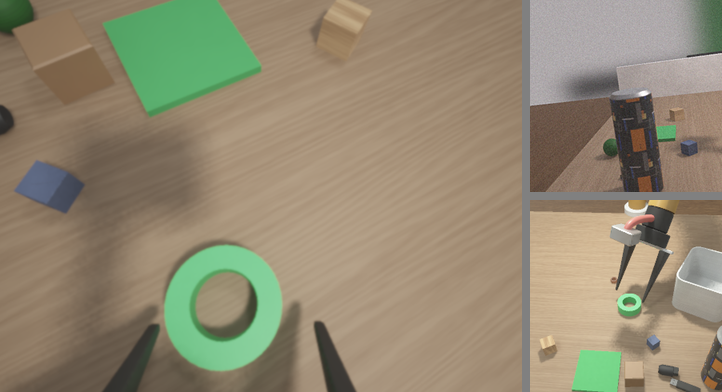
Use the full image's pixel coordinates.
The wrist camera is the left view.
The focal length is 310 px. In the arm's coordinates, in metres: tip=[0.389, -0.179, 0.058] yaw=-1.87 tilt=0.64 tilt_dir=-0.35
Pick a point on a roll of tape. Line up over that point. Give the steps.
Roll of tape: pixel (189, 322)
Spot straight below the gripper: (238, 322)
Gap right in the picture ≈ -0.022 m
Gap up in the picture ≈ 0.001 m
Picture right, in the arm's axes = (cos(yaw), sin(yaw)) = (cos(-1.87), sin(-1.87)) = (-0.295, -0.956)
Picture up, in the arm's axes = (-sin(yaw), cos(yaw)) = (0.956, -0.295)
Move = gap right · picture right + gap up · picture up = -0.022 · (-0.295, -0.956) + 0.001 · (0.956, -0.295) = (0.007, 0.021) m
Target = tip + move = (0.389, -0.179) + (0.007, 0.021) = (0.396, -0.158) m
Distance to move = √(0.007² + 0.021²) = 0.022 m
Already lined up (within 0.02 m)? 0.022 ≥ 0.02, so no
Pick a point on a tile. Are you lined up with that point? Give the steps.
Tile: pixel (181, 50)
Spot straight below the gripper: (238, 322)
Gap right in the picture ≈ -0.044 m
Gap up in the picture ≈ 0.172 m
Picture right, in the arm's axes = (cos(yaw), sin(yaw)) = (cos(-1.87), sin(-1.87)) = (-0.295, -0.956)
Picture up, in the arm's axes = (-sin(yaw), cos(yaw)) = (0.956, -0.295)
Move = gap right · picture right + gap up · picture up = -0.044 · (-0.295, -0.956) + 0.172 · (0.956, -0.295) = (0.177, -0.009) m
Target = tip + move = (0.389, -0.179) + (0.177, -0.009) = (0.566, -0.188) m
Distance to move = √(0.177² + (-0.009)²) = 0.177 m
Lined up (within 0.02 m)? 0.177 ≥ 0.02, so no
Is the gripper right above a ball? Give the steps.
Ball: pixel (2, 5)
Spot straight below the gripper: (238, 322)
Gap right in the picture ≈ -0.150 m
Gap up in the picture ≈ 0.185 m
Picture right, in the arm's axes = (cos(yaw), sin(yaw)) = (cos(-1.87), sin(-1.87)) = (-0.295, -0.956)
Picture up, in the arm's axes = (-sin(yaw), cos(yaw)) = (0.956, -0.295)
Move = gap right · picture right + gap up · picture up = -0.150 · (-0.295, -0.956) + 0.185 · (0.956, -0.295) = (0.221, 0.089) m
Target = tip + move = (0.389, -0.179) + (0.221, 0.089) = (0.610, -0.090) m
Distance to move = √(0.221² + 0.089²) = 0.238 m
Lined up (within 0.02 m)? 0.238 ≥ 0.02, so no
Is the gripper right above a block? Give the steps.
Block: pixel (50, 186)
Spot straight below the gripper: (238, 322)
Gap right in the picture ≈ -0.098 m
Gap up in the picture ≈ 0.067 m
Picture right, in the arm's axes = (cos(yaw), sin(yaw)) = (cos(-1.87), sin(-1.87)) = (-0.295, -0.956)
Picture up, in the arm's axes = (-sin(yaw), cos(yaw)) = (0.956, -0.295)
Move = gap right · picture right + gap up · picture up = -0.098 · (-0.295, -0.956) + 0.067 · (0.956, -0.295) = (0.093, 0.074) m
Target = tip + move = (0.389, -0.179) + (0.093, 0.074) = (0.482, -0.105) m
Distance to move = √(0.093² + 0.074²) = 0.119 m
Lined up (within 0.02 m)? 0.119 ≥ 0.02, so no
